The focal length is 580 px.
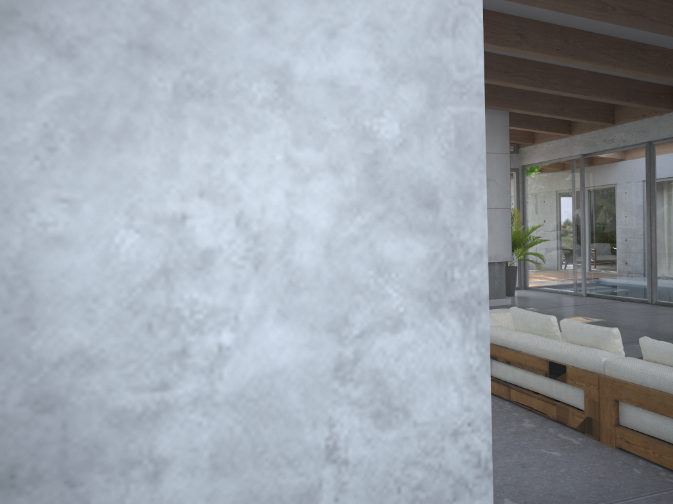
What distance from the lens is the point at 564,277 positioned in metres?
11.7

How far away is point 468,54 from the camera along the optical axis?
0.64 metres

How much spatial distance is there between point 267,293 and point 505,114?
411 inches

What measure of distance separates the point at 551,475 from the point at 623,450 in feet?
2.07

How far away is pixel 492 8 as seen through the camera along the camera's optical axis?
6618 mm

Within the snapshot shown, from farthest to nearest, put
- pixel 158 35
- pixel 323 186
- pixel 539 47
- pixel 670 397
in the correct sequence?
pixel 539 47, pixel 670 397, pixel 323 186, pixel 158 35

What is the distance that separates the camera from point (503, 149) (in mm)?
10244

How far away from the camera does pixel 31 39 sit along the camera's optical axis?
0.50m

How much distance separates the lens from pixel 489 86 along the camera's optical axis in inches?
371

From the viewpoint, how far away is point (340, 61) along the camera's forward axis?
59 cm

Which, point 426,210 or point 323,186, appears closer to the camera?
point 323,186

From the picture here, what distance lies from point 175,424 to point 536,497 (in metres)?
2.80

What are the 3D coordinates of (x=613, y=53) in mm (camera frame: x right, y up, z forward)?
(3458, 2482, 7276)

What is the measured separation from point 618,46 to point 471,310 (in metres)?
7.91

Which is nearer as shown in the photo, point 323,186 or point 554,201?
point 323,186

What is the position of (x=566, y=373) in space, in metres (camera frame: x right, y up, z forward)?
(1.52, -0.80, 3.86)

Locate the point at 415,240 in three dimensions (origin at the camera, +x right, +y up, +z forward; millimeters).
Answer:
(85, 12, 627)

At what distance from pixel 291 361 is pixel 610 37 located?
8.02m

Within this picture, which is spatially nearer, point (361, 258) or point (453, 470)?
point (361, 258)

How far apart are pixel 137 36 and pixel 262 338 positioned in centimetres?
30

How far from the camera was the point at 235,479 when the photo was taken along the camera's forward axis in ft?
1.86

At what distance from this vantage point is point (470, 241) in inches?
25.6

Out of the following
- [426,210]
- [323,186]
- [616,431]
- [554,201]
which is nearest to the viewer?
[323,186]
